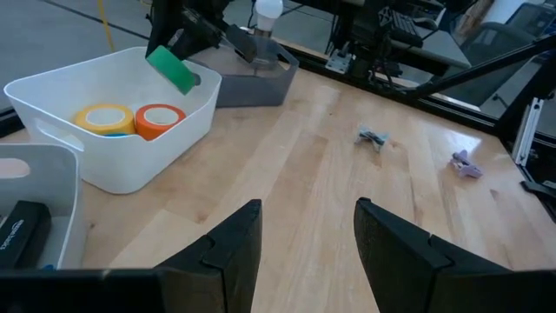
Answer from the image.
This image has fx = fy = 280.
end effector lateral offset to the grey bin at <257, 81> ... Left: 5 centimetres.
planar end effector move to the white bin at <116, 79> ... Left: 23 centimetres; up: 3 centimetres.
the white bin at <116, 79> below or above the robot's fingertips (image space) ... Above.
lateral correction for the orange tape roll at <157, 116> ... Left.
